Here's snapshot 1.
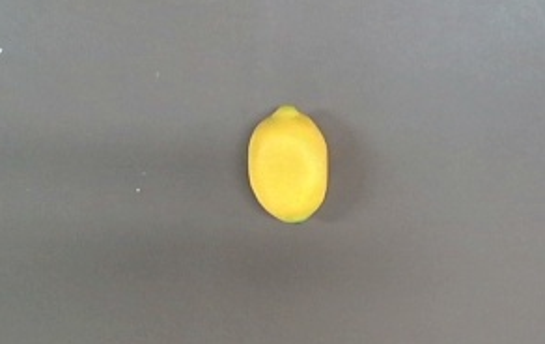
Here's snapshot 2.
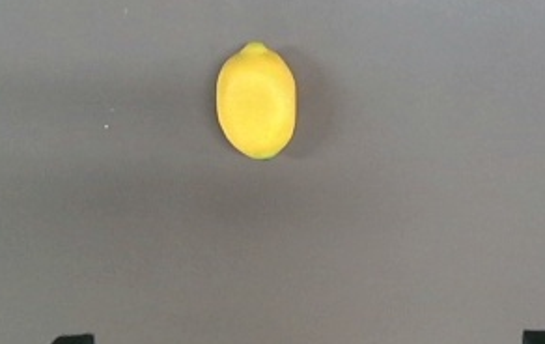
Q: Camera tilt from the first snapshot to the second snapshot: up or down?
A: Down
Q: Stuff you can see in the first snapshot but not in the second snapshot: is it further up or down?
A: Up
